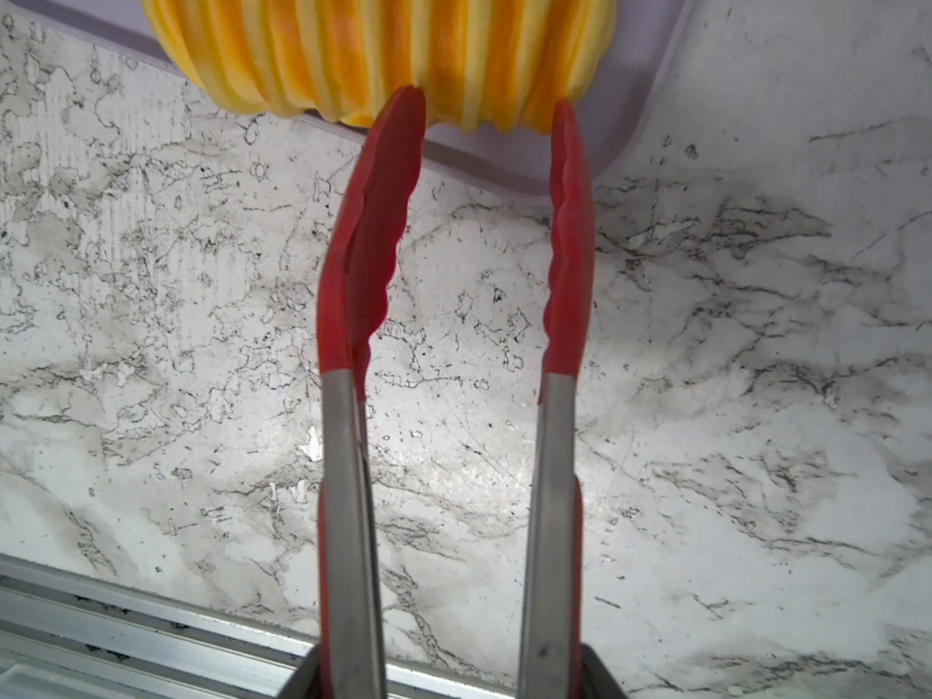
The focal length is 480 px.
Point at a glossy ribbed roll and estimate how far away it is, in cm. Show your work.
Position in the image: (285, 49)
Edge pixels: (172, 59), (600, 59)
Apparent size = 600 − 172 = 428 px
Actual size ≈ 13.0 cm
Depth = focal length × actual size / apparent size = 480 × 13.0 / 428 = 14.6 cm
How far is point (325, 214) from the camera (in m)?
0.198
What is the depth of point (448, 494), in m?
0.217
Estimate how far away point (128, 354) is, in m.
0.227
